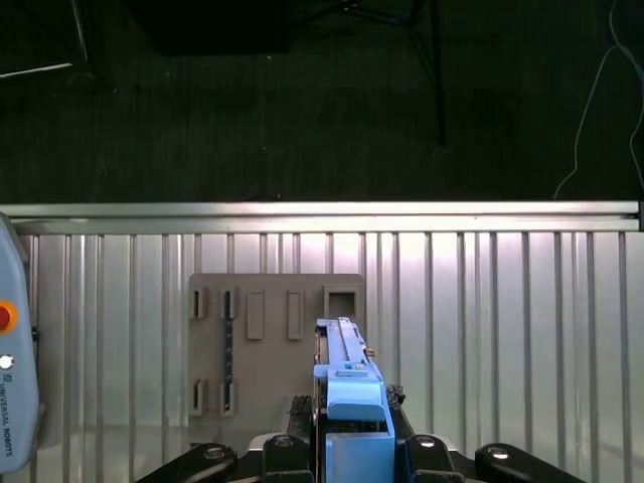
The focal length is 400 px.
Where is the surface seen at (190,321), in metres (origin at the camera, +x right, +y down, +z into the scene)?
(-0.155, 0.089, 0.469)

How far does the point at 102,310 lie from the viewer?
480mm

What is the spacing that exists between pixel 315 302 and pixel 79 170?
46.35 inches

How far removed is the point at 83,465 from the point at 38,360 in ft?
0.447

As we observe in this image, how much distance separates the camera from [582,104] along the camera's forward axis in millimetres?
1308

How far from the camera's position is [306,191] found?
128.5 cm

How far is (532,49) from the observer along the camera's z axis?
51.57 inches

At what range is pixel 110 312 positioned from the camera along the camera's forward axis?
0.477 metres

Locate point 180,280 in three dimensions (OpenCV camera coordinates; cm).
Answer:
(-17.1, 4.1, 47.8)

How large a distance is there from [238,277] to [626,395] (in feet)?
1.602

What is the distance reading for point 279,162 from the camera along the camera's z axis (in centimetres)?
128.9

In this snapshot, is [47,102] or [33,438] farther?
[47,102]

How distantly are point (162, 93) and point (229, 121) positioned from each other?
24.2 cm

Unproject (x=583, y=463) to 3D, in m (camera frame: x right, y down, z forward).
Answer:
(0.314, 0.262, 0.474)

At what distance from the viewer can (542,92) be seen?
1.305 meters

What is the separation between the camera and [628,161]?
1.305m

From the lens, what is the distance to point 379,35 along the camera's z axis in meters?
1.303

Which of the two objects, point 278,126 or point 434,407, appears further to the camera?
point 278,126

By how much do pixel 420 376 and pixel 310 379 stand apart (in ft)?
0.433

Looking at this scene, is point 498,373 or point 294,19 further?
point 294,19

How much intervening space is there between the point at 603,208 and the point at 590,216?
1.8cm
